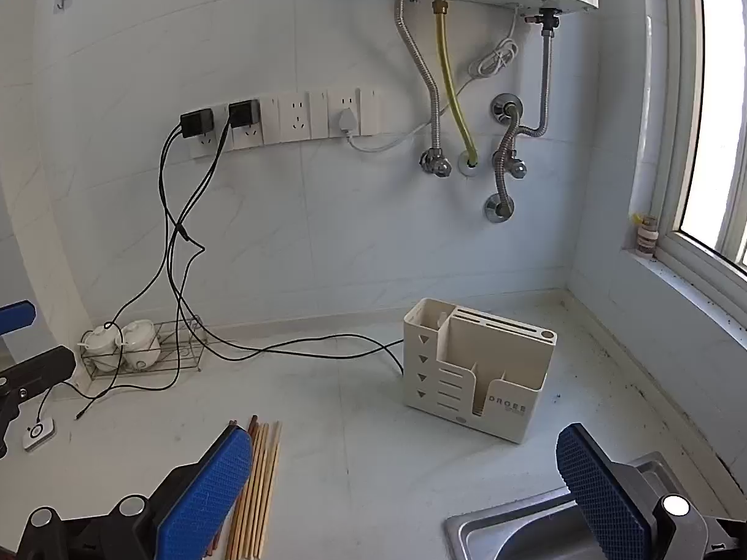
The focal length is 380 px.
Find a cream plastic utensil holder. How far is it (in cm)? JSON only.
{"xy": [476, 369], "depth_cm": 56.4}
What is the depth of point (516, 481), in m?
0.493
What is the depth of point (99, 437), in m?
0.522
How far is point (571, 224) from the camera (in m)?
0.786
